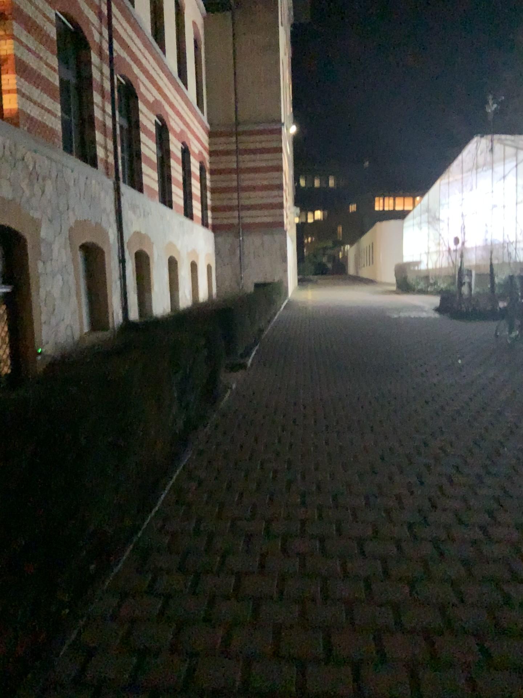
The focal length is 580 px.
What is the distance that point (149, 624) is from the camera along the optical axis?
7.69 ft

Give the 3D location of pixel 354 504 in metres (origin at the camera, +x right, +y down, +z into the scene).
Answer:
(0.56, 0.97, 3.47)

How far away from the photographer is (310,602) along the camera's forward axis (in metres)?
2.50

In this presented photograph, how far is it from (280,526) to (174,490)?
83 cm

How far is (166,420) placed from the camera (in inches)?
177

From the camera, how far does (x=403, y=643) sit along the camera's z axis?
2.22 m

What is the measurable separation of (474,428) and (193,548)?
2893 millimetres

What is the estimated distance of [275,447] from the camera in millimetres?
4539

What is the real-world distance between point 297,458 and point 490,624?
2.08 metres

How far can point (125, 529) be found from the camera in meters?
3.19

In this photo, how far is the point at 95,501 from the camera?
10.1 feet

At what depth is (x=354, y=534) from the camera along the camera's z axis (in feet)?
10.2

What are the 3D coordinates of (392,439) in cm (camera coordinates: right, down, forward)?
(107, 79, 471)

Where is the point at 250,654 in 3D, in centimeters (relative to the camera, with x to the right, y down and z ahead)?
(-4, 116, 215)

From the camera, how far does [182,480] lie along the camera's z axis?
3.89 meters

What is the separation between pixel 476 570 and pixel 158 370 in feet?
8.20

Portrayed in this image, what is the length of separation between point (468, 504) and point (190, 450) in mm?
2083
